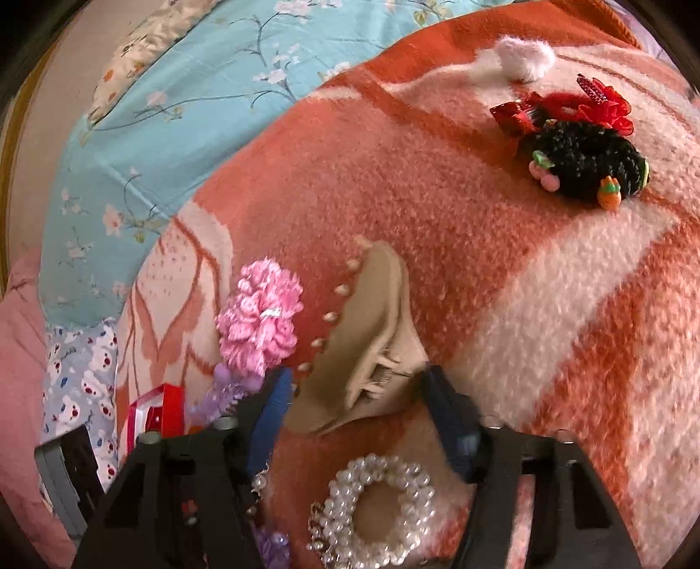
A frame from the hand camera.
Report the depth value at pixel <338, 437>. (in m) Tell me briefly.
Pixel <338, 437> has a depth from the camera of 0.132 m.
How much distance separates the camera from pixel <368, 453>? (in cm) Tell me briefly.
Pixel <368, 453> lies at roughly 11.7 cm from the camera.
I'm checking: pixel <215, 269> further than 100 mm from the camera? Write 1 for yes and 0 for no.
1
